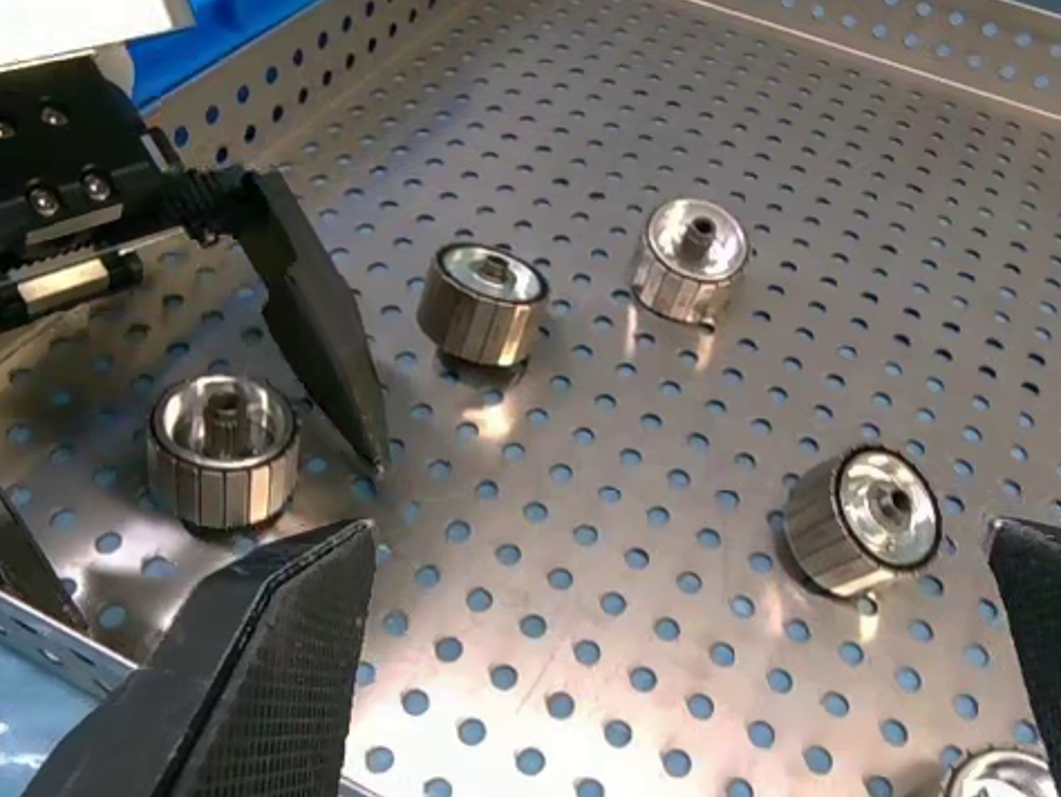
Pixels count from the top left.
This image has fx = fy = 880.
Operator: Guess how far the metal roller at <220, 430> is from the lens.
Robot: 223 mm.
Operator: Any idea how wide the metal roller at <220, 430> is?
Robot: About 36 mm across.
